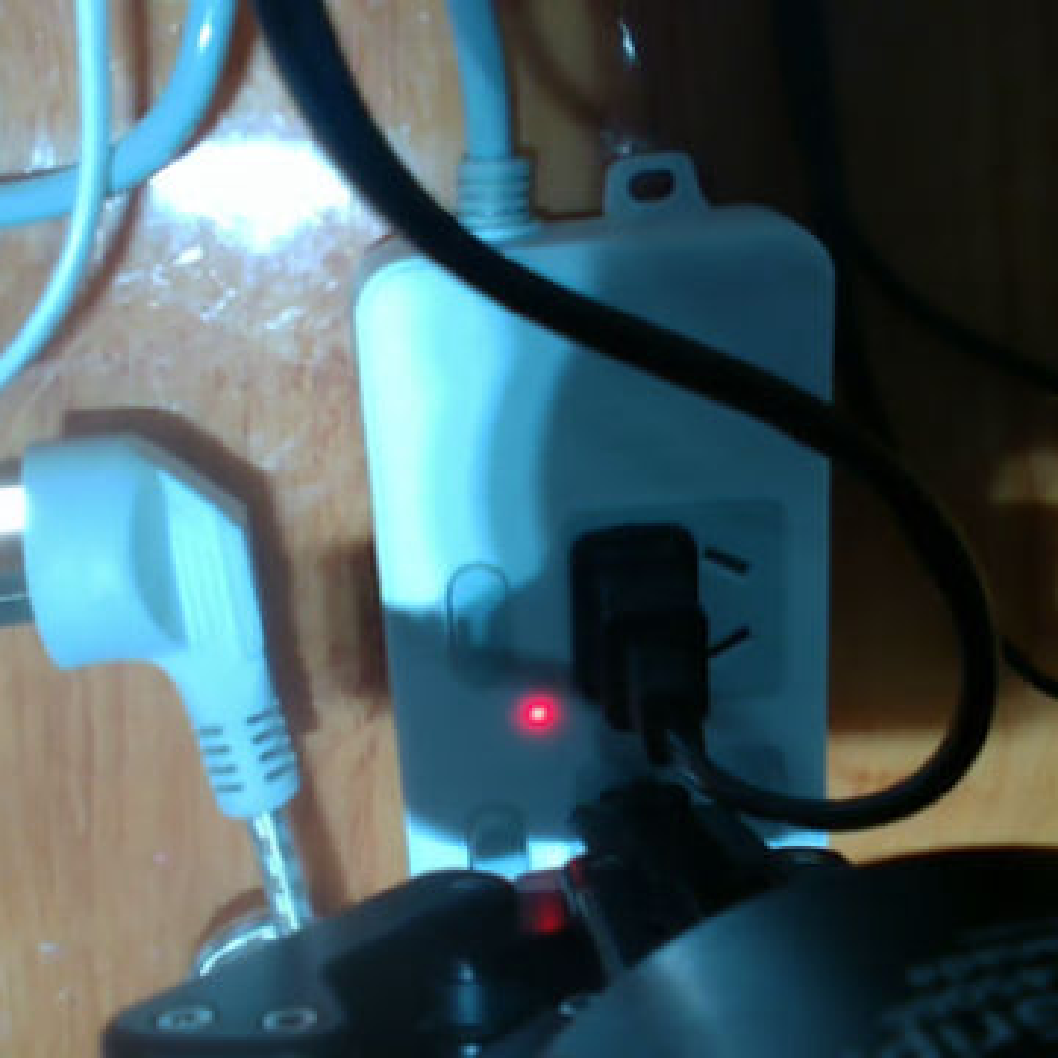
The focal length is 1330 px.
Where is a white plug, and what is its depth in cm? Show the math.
Position in the image: (133, 589)
Edges: (90, 666), (210, 482)
Apparent size = √((210 − 90)² + (666 − 482)²) = 220 px
Actual size ≈ 3.4 cm
Distance from the camera = focal length × actual size ÷ apparent size = 1330 × 3.4 ÷ 220 = 20.6 cm
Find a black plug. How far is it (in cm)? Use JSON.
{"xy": [642, 659], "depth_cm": 18.8}
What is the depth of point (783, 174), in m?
0.216
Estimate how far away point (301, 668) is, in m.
0.241
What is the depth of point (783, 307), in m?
0.192
